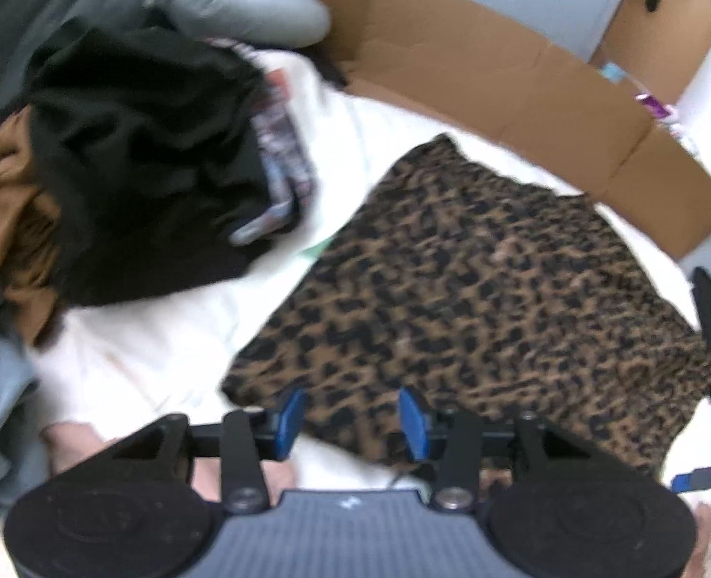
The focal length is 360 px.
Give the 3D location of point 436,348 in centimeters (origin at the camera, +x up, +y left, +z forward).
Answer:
(-4.5, -6.1, 25.4)

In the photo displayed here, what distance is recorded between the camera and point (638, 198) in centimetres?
47.0

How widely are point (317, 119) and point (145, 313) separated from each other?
0.284 meters

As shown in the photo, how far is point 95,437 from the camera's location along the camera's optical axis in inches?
6.43

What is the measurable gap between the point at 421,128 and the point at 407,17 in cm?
18.3

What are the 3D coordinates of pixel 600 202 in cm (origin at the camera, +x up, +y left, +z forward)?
(16.9, -45.2, 51.6)

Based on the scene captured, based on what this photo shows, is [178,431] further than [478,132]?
No

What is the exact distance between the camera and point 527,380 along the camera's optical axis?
0.807 ft

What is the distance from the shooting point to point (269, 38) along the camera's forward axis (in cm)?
36.6

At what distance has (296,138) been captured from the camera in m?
0.326

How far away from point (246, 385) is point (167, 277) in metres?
0.104

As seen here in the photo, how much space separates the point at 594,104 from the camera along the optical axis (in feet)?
1.263

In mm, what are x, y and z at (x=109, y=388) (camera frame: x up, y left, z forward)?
(-64, 166, 184)

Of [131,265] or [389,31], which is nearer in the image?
[131,265]

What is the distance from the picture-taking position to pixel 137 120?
162mm

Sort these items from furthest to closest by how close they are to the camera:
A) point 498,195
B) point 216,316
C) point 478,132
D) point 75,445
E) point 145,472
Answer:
point 478,132 → point 498,195 → point 216,316 → point 75,445 → point 145,472

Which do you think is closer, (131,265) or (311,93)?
(131,265)

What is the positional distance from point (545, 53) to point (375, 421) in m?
0.511

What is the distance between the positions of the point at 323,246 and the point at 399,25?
1.237 ft

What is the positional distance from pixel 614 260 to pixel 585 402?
7.95 inches

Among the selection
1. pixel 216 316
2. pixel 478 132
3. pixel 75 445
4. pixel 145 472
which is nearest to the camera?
pixel 145 472

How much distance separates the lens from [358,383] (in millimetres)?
231

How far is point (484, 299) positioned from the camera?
0.272 meters
